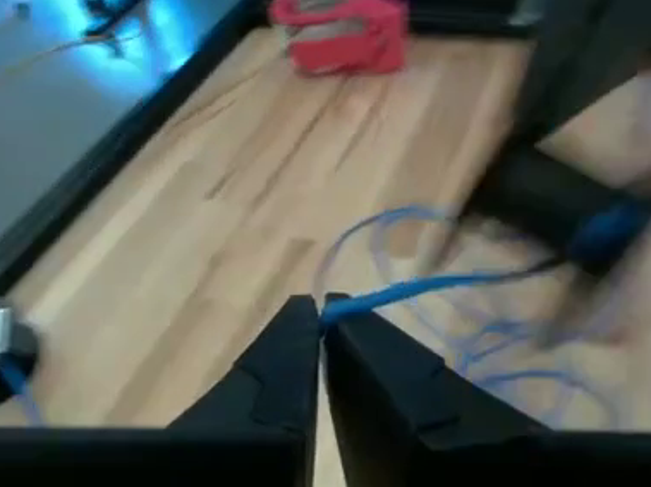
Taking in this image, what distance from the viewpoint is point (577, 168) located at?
136mm

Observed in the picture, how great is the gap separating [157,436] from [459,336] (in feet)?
1.038

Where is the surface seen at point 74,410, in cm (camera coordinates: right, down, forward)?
(-15.5, 10.4, 32.9)

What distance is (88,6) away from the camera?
2864mm

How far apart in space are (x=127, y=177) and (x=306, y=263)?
199 millimetres

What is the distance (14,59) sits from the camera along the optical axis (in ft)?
8.537

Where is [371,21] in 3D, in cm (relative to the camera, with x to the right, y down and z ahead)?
(4.0, -19.8, 49.7)

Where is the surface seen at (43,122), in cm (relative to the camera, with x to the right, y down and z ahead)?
(-115.7, -49.7, 214.5)

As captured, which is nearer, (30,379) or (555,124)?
(555,124)

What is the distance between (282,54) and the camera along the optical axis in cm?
58.4

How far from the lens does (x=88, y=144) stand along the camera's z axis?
1989 millimetres

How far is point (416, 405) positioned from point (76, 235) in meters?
0.429

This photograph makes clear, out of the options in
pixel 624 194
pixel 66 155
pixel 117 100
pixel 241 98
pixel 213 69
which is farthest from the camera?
pixel 117 100

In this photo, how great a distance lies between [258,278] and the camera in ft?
1.260

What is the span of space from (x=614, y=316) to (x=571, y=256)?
23.1 centimetres

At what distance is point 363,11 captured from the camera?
0.501 meters

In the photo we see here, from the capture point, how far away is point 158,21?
8.708 ft

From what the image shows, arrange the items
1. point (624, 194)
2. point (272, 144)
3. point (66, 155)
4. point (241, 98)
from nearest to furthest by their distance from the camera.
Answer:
1. point (624, 194)
2. point (272, 144)
3. point (241, 98)
4. point (66, 155)

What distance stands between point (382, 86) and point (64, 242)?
12.33 inches

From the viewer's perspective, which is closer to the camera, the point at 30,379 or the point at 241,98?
the point at 30,379

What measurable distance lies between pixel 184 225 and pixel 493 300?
0.230m

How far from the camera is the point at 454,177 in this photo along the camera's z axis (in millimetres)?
427

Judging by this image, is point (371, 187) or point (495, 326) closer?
point (495, 326)
